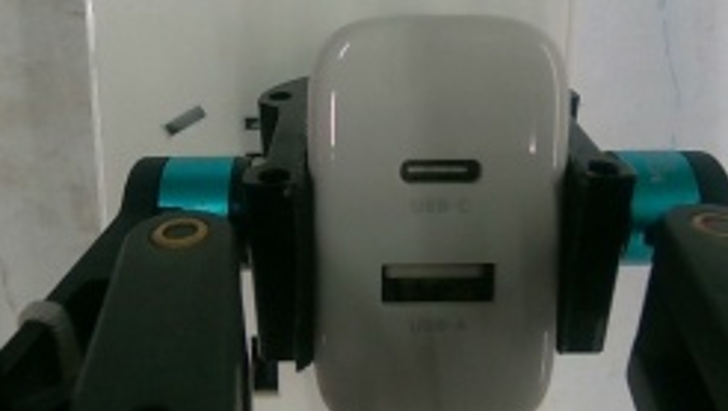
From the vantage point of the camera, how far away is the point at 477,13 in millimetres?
111

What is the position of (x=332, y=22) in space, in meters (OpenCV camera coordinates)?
(-0.005, -0.032, 0.110)

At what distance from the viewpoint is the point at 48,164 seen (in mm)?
142

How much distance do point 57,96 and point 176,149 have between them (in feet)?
0.142

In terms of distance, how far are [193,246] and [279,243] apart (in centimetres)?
1.4

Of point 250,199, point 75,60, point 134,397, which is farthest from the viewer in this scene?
point 75,60

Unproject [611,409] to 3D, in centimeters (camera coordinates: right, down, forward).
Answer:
(6.4, 5.2, 16.9)

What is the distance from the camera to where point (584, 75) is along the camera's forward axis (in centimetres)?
14.6

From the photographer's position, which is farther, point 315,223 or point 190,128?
point 190,128

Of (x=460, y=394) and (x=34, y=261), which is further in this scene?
(x=34, y=261)

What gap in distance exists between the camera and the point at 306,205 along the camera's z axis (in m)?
0.087

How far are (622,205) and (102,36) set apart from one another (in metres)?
0.088

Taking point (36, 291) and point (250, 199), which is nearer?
point (250, 199)

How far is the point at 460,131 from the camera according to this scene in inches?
3.39

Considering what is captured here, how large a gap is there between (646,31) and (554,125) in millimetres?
75

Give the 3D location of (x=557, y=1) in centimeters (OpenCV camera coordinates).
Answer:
(3.4, -3.6, 11.2)

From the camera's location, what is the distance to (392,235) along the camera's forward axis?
0.293ft

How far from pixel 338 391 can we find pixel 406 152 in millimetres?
37

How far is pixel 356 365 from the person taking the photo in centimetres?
9.4

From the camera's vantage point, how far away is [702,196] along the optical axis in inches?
3.44

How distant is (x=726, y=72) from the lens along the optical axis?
0.486 feet

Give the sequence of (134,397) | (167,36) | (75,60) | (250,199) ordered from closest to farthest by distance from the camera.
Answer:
(134,397), (250,199), (167,36), (75,60)

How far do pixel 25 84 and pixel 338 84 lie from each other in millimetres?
88
